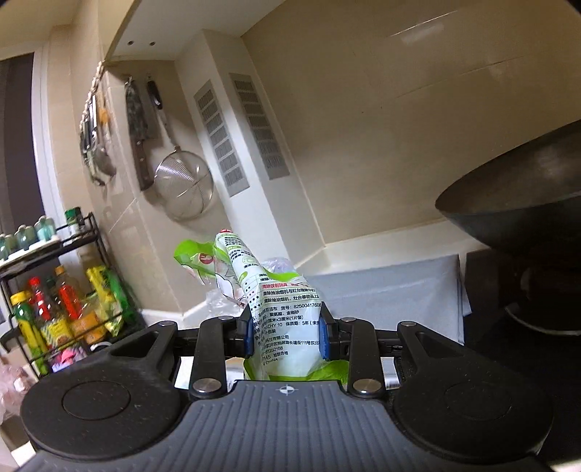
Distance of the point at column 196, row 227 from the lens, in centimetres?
63.0cm

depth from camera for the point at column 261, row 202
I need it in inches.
24.4in

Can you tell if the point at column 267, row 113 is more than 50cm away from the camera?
yes

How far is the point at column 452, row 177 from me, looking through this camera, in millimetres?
490mm

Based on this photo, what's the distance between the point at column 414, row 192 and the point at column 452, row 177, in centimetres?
9.5cm

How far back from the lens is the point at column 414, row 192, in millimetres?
550mm

